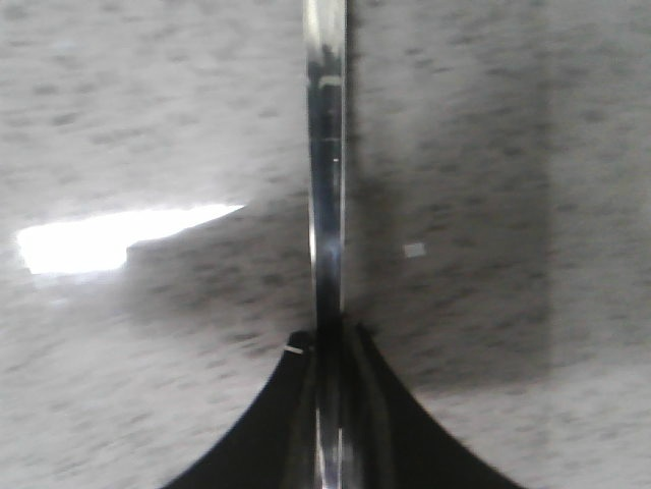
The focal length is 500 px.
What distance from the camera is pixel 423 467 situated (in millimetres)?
65

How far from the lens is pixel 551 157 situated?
0.113m

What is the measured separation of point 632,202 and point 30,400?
0.155 metres

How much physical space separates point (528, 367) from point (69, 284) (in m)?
0.115

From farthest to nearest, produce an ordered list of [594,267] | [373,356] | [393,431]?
[594,267] → [373,356] → [393,431]

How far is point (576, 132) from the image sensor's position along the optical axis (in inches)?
4.40

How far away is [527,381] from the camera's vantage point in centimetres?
13.0

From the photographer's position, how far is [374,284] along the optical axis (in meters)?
0.121

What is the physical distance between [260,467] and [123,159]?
7.5cm

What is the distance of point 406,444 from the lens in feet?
0.231

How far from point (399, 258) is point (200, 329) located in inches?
2.04

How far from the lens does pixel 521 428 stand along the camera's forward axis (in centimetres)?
13.4

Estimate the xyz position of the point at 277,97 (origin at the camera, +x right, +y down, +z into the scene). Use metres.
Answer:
(-0.010, -0.029, 0.108)

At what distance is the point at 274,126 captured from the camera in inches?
4.33

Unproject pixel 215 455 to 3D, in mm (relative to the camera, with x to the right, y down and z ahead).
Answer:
(-15, 30, 69)

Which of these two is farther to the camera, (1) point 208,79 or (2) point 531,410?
(2) point 531,410

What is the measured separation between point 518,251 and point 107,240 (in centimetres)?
9.7

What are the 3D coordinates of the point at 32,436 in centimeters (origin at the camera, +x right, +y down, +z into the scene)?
(-7.6, 5.3, 13.2)

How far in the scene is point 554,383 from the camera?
13.0cm

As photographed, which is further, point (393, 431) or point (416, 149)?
point (416, 149)

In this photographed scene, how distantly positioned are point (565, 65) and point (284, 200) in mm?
67

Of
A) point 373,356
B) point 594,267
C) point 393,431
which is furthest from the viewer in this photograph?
point 594,267
